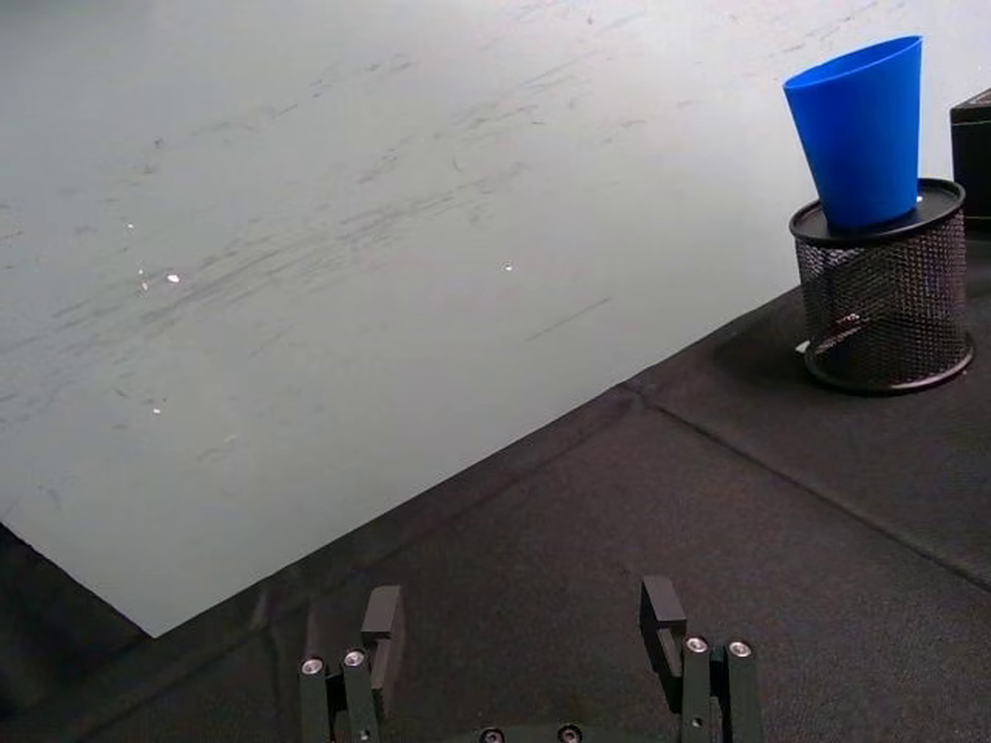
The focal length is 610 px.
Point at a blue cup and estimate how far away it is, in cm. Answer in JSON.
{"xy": [855, 104], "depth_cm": 29.3}
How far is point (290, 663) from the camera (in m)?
0.33
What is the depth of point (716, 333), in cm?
47.4
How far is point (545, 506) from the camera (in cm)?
37.1
